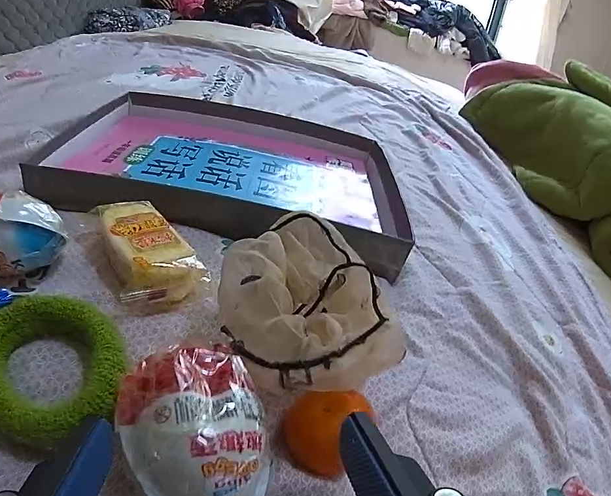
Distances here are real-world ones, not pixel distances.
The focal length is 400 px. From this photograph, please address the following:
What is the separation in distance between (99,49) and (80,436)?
879 mm

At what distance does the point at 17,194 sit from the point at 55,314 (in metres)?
0.086

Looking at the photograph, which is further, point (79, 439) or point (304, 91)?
point (304, 91)

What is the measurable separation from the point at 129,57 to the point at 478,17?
133.78 inches

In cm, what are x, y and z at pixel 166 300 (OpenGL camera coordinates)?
(-7.1, -2.6, -19.5)

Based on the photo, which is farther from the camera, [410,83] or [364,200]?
[410,83]

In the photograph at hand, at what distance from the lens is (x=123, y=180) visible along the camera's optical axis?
254mm

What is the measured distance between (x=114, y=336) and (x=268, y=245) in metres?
0.082

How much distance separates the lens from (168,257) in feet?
0.648

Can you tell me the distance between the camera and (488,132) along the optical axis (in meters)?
0.782

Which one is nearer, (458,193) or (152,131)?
(152,131)

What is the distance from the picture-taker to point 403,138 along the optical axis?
1.997 ft

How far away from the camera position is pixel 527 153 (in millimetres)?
699

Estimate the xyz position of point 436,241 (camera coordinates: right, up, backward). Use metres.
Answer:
(0.122, 0.009, -0.361)

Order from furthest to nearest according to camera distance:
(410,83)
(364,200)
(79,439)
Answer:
(410,83) → (364,200) → (79,439)

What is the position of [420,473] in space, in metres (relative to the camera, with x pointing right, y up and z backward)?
(0.031, -0.053, -0.085)

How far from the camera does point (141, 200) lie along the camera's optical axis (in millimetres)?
261

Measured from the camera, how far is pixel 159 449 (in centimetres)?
10.2

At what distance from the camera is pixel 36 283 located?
19.3 centimetres

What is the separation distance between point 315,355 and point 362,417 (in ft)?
0.136

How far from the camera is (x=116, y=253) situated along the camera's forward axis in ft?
0.640

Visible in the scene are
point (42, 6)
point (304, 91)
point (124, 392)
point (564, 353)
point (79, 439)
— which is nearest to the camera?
point (79, 439)

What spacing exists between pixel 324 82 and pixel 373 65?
0.762 metres
